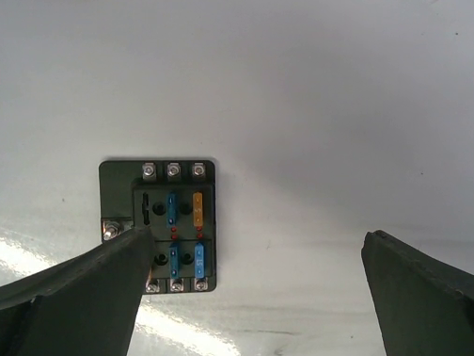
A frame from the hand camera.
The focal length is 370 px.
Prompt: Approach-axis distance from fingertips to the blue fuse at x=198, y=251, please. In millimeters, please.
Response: 28 mm

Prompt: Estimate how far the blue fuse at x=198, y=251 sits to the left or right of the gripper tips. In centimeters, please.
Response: left by 3.2 cm

